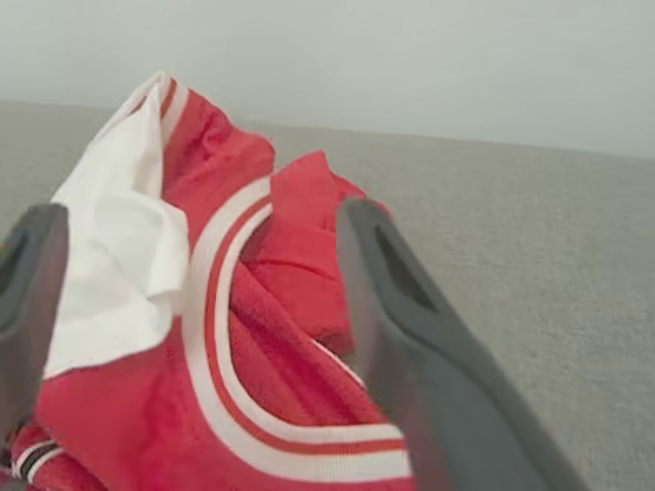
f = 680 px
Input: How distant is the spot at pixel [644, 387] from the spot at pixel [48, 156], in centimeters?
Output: around 33.1 centimeters
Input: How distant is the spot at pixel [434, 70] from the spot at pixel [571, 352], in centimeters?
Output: around 35.7 centimeters
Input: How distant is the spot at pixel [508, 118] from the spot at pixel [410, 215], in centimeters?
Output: around 27.4 centimeters
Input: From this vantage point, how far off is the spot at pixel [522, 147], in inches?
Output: around 17.7 inches
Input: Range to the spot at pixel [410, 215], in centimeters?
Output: around 37.2 centimeters
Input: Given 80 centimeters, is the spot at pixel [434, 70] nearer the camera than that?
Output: yes
